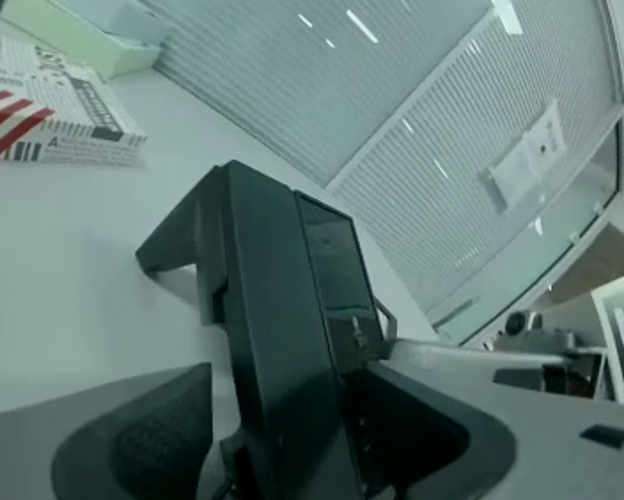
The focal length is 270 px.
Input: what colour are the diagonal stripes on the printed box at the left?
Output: red
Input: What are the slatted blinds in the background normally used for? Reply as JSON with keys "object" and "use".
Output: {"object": "blinds", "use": "blocking light and giving privacy at a window or glass wall"}
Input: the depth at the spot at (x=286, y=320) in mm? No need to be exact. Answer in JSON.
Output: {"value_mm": 94}
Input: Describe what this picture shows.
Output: A wrist-camera view of two dark gripper fingers around a black device with a glossy screen-like panel on a white table, with a printed box at the left and glass with blinds behind.
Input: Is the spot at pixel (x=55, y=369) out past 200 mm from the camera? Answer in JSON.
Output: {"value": false}
